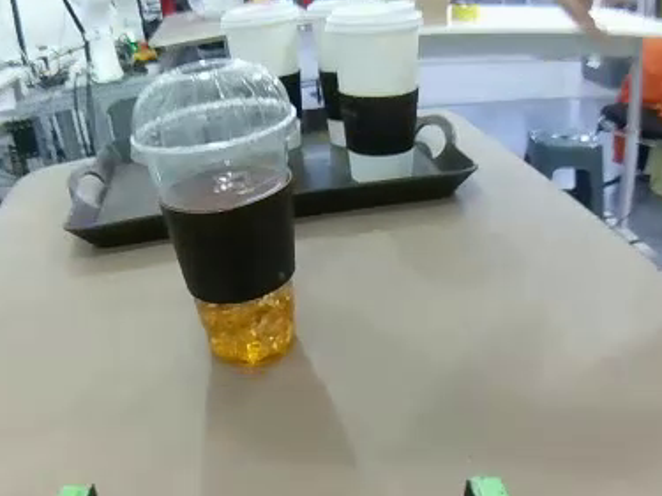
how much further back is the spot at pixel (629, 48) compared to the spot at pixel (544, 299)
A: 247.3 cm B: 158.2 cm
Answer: B
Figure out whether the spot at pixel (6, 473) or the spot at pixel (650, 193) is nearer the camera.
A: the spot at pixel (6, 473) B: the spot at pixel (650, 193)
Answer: A
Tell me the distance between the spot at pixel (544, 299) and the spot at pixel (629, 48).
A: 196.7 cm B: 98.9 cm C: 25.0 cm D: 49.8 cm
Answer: A
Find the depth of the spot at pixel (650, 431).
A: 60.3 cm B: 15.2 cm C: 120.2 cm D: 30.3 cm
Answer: D
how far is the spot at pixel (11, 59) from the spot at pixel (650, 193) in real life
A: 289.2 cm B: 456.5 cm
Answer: A
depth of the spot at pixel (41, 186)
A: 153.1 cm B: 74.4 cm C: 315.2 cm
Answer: B
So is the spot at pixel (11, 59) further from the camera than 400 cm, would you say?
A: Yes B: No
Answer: B
